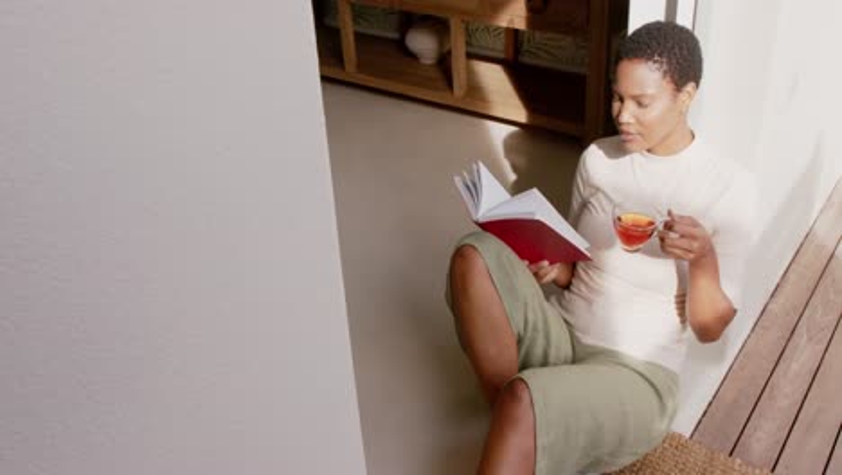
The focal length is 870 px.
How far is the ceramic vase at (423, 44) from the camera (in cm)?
367.0
